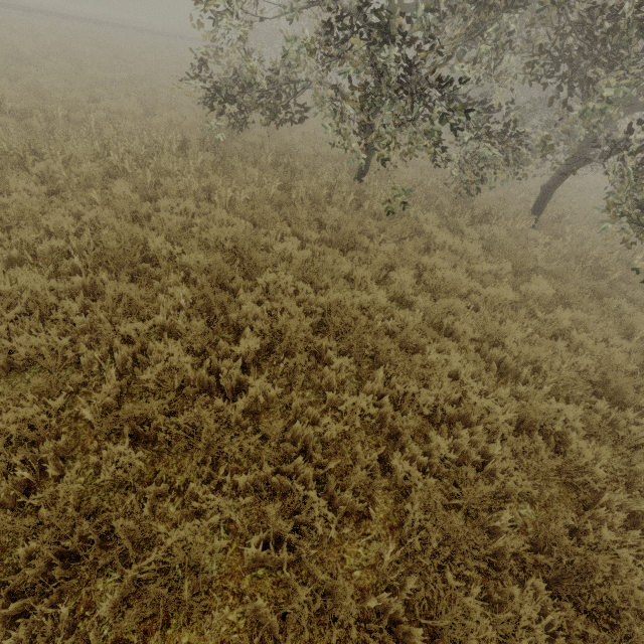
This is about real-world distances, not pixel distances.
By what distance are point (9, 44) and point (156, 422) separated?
893 inches

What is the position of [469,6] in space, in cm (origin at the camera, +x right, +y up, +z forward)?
(449, 961, 980)

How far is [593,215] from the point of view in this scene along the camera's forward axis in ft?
40.1

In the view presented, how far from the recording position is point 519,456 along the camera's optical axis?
13.4 feet

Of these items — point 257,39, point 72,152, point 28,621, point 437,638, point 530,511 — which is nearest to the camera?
point 28,621

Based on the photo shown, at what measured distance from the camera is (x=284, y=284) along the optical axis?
5402 millimetres

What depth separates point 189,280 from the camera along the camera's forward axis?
18.0 feet

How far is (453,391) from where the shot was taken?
14.5ft

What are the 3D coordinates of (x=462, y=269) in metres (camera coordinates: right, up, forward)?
(3.23, 1.22, 7.42)

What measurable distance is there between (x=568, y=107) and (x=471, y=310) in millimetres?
5389

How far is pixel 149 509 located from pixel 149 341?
83.8 inches

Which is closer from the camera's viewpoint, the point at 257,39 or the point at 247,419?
the point at 247,419

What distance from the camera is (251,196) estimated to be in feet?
26.0

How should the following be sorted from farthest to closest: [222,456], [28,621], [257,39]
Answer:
[257,39] → [222,456] → [28,621]

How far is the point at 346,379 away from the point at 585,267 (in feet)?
25.4

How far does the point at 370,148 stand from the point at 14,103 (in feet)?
35.5

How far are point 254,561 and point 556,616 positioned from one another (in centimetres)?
273

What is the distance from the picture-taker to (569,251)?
953 cm

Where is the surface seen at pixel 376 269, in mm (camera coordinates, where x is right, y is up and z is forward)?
(1080, 1041, 6344)

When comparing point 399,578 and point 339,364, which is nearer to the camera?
point 399,578

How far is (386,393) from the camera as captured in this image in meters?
4.37

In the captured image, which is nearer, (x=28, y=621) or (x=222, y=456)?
(x=28, y=621)

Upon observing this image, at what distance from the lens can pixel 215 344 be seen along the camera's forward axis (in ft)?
15.5
